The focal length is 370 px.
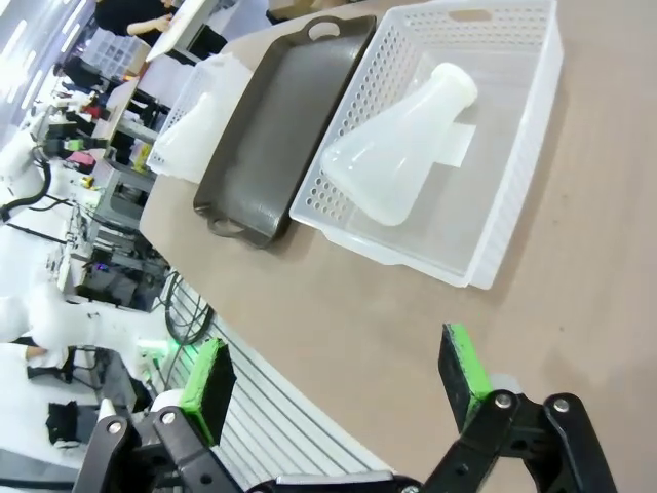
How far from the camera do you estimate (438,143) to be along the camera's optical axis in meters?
0.350

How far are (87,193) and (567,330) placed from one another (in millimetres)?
2677

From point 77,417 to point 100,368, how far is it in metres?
0.875

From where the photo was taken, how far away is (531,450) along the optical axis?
0.094 m

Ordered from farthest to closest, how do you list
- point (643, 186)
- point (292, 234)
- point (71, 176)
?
point (71, 176)
point (292, 234)
point (643, 186)

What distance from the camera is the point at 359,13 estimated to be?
0.556 m

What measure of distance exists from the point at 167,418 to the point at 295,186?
44.7 cm

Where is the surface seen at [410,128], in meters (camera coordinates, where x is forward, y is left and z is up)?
(0.337, -0.077, 0.121)

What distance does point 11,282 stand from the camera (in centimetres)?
183.6

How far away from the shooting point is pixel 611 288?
0.234 m

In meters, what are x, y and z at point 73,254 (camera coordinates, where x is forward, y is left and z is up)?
(2.219, 1.829, 0.005)

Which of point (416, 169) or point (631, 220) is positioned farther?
point (416, 169)

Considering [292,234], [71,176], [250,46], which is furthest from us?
[71,176]

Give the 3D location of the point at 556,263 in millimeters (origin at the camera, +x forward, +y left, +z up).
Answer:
(271, -190, -7)

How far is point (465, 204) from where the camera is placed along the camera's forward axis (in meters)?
0.344

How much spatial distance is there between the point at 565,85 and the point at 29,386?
3800 mm

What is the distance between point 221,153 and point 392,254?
0.491 metres

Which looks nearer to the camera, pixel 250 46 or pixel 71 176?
pixel 250 46

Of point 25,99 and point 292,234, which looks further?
point 25,99

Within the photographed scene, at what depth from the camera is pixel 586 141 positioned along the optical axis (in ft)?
0.892

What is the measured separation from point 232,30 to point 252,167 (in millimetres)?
3891

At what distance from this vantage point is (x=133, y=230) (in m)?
2.549

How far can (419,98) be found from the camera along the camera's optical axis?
342 mm
